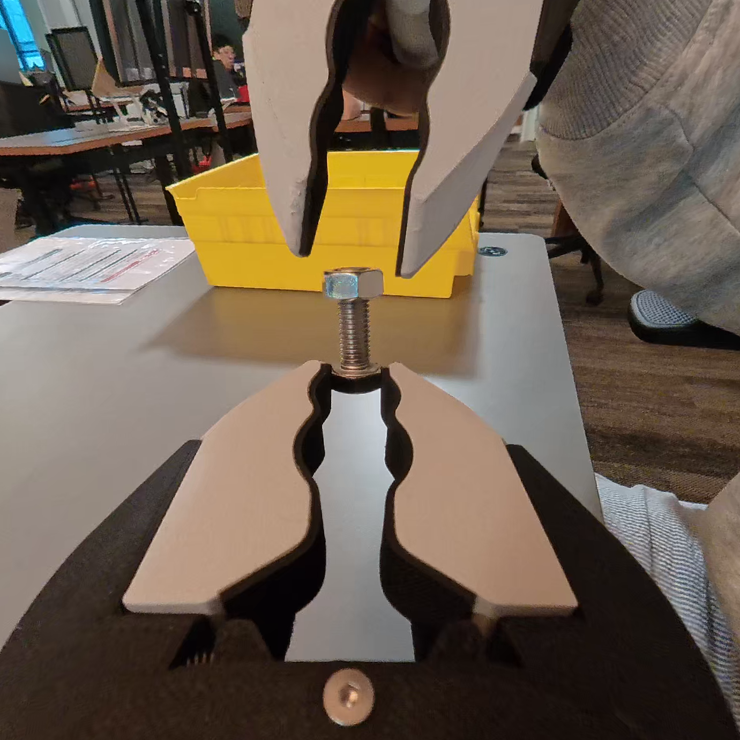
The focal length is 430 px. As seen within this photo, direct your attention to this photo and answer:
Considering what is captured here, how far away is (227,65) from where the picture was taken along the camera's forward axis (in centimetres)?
391.4

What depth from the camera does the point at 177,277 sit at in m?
0.524

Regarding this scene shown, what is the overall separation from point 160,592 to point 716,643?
0.861 feet

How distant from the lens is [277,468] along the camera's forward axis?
0.285 feet

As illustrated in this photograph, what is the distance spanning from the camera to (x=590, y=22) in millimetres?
194

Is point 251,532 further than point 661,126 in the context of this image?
No

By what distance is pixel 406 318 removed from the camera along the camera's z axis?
0.410 m

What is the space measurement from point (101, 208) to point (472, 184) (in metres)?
5.176

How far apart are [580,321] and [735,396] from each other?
0.579m

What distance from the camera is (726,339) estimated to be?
12.56 inches

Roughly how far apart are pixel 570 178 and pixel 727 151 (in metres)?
0.068

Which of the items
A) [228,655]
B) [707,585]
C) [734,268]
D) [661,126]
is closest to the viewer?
[228,655]

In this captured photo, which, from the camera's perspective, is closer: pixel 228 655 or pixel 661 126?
pixel 228 655

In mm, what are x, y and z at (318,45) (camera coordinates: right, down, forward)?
(-14, -81, 115)

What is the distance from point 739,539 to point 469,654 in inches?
6.79

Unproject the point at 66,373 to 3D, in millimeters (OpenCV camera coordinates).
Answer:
(-253, 5, 351)

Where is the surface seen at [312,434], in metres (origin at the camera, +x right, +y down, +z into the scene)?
(-0.014, 0.016, 0.101)

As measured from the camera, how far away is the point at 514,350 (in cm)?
35.3

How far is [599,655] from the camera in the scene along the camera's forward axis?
0.056m

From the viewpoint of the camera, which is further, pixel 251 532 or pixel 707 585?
pixel 707 585

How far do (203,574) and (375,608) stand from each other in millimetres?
138

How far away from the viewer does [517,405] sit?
0.963 ft

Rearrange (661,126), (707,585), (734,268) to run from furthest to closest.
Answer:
(734,268) → (707,585) → (661,126)
